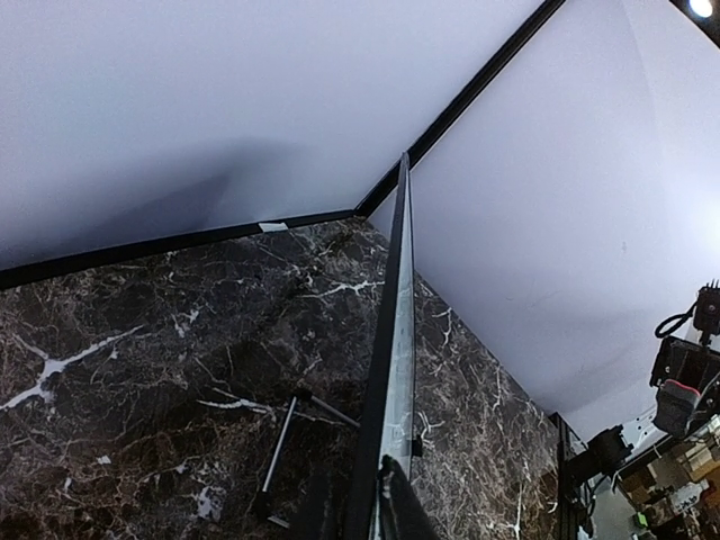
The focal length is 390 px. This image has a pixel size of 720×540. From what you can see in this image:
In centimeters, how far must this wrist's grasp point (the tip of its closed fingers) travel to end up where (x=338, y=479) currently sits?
29.5

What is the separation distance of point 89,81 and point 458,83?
0.736 metres

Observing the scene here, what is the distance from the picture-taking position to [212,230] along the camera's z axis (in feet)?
1.642

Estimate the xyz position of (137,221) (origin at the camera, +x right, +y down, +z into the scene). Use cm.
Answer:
(-23.3, -5.6, 37.8)

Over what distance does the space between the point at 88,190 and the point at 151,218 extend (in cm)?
10.4

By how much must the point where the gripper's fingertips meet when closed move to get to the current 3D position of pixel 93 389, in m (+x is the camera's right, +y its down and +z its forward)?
(-0.207, 0.040, 0.159)

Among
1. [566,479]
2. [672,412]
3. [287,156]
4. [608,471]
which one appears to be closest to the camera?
[672,412]

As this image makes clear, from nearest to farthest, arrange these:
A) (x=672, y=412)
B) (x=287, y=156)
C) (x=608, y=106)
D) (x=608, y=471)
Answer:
(x=672, y=412) < (x=287, y=156) < (x=608, y=471) < (x=608, y=106)

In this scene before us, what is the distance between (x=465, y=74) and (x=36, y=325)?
2.782 ft

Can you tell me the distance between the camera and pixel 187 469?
260mm

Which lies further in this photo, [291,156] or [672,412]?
[291,156]

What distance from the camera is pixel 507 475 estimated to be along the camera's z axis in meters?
0.530

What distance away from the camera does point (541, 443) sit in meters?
0.680

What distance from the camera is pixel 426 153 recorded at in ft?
2.903

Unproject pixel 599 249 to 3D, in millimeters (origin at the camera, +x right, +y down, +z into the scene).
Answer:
(561, -51, 746)

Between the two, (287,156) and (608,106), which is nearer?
(287,156)

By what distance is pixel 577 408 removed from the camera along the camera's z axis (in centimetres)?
82.3

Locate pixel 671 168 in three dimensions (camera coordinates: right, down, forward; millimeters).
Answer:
(714, -231, 630)

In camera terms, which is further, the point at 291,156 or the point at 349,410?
the point at 291,156

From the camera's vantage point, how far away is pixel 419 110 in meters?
0.720

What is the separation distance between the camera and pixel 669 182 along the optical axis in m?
0.639

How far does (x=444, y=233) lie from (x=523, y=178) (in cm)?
23.1

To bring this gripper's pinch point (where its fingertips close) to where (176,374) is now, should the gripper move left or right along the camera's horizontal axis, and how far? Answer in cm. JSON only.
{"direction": "left", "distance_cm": 16.0}

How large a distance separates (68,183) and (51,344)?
0.137m

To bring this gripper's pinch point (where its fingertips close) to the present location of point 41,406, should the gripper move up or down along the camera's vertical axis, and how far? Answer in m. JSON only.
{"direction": "down", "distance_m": 0.045}

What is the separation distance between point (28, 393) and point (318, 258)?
0.474m

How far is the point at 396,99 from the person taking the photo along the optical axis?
2.026ft
